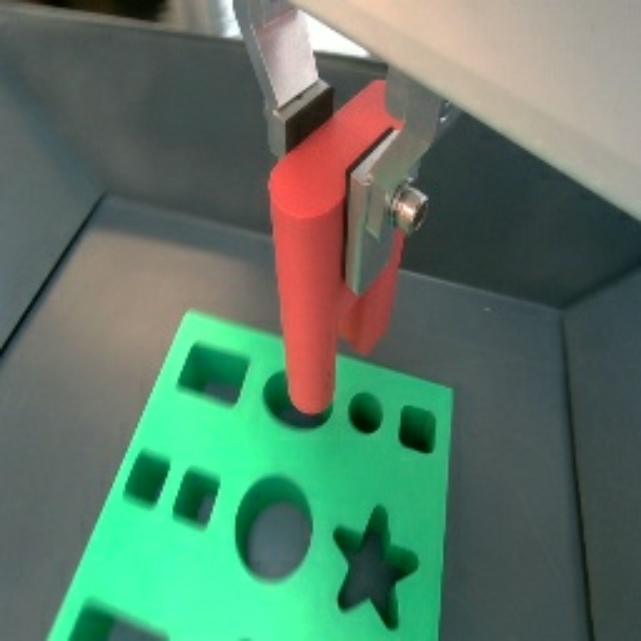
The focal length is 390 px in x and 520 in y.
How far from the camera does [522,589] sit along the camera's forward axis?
11.29 inches

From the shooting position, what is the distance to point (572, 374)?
0.356 m

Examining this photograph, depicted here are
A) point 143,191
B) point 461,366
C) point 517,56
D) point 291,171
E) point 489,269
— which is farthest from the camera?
point 143,191

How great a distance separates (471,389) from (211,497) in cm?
24.0

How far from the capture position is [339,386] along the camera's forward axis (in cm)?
30.9

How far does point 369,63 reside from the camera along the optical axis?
0.342 meters

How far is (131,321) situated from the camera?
0.401m

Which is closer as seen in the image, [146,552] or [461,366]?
[146,552]

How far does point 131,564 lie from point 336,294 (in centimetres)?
21.3

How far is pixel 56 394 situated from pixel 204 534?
0.676 ft

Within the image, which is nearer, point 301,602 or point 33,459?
point 301,602

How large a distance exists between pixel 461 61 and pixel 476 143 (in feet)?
0.999

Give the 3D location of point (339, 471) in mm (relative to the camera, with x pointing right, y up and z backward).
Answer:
(18, -81, -278)

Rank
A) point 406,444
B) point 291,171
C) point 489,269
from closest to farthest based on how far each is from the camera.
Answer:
point 291,171 < point 406,444 < point 489,269

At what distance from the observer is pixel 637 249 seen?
34.2 cm

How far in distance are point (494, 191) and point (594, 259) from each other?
0.105 metres

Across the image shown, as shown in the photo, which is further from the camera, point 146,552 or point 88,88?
point 88,88

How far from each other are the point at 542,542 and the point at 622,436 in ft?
0.286

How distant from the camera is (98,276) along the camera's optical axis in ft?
1.403

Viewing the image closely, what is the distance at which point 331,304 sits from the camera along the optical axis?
140 mm

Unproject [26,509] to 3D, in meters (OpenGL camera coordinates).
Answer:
(-0.236, -0.117, -0.319)

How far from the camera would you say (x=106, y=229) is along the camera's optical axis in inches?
18.14

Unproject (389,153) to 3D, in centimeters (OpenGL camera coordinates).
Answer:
(2.2, 3.5, -11.0)
